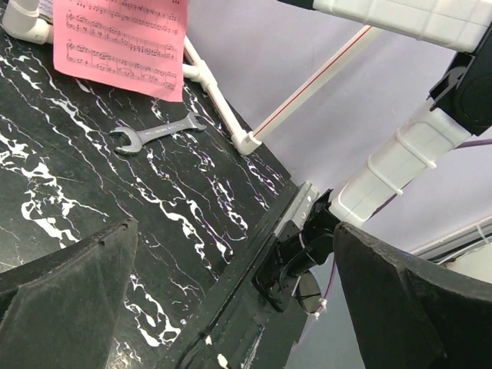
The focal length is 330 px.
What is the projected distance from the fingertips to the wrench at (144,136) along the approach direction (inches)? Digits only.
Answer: 11.9
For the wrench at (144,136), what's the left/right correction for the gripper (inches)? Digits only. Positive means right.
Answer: -5.6
